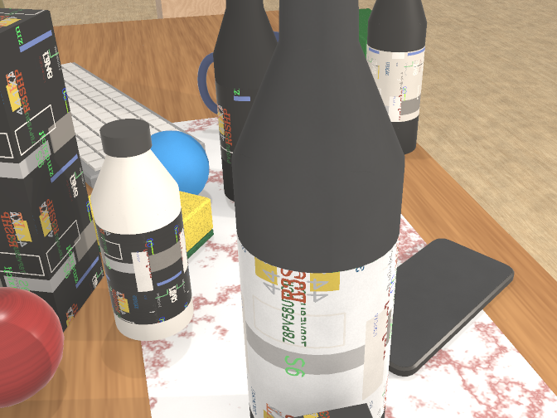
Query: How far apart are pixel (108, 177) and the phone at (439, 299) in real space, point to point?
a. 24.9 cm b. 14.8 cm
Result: a
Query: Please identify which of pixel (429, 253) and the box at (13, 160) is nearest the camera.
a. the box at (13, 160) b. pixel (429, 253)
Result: a
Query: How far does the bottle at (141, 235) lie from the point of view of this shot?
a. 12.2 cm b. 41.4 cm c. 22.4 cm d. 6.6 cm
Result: b
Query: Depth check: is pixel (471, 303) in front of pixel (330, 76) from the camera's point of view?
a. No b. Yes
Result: a
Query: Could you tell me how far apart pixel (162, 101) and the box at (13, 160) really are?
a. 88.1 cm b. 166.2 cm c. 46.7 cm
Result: c
